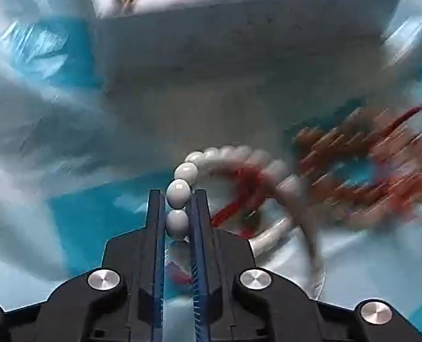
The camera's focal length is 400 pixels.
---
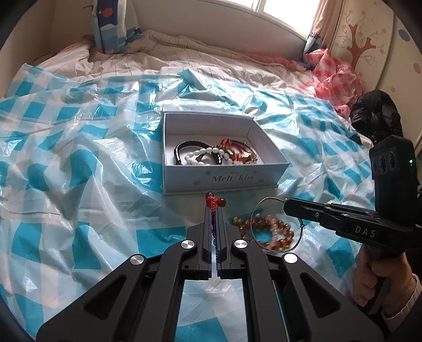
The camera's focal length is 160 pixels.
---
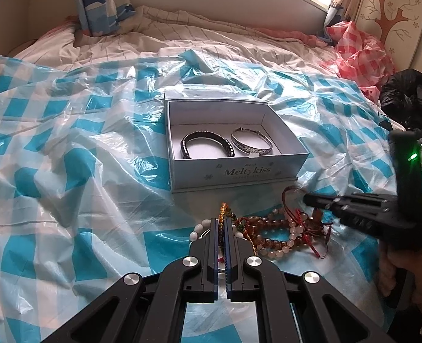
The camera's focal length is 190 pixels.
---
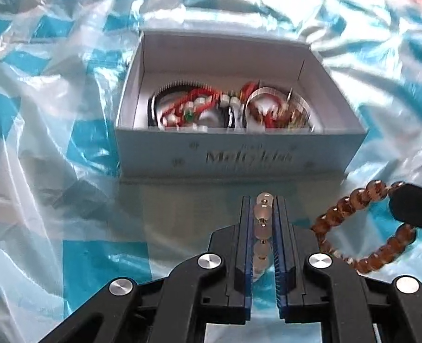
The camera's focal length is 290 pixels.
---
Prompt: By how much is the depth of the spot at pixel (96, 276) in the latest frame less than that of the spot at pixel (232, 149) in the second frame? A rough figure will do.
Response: 137 millimetres

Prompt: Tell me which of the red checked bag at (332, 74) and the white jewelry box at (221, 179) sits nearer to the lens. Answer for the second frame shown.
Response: the white jewelry box

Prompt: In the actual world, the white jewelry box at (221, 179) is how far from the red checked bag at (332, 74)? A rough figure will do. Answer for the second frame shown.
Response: 1271 millimetres

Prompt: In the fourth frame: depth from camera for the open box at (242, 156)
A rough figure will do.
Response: 191 millimetres

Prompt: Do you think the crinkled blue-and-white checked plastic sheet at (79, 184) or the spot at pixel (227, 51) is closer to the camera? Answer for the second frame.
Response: the crinkled blue-and-white checked plastic sheet at (79, 184)

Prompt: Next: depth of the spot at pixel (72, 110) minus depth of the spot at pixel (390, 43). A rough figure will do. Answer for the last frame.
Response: -96 millimetres

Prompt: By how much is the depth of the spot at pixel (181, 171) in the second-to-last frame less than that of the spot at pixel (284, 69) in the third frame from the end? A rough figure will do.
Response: 720 millimetres

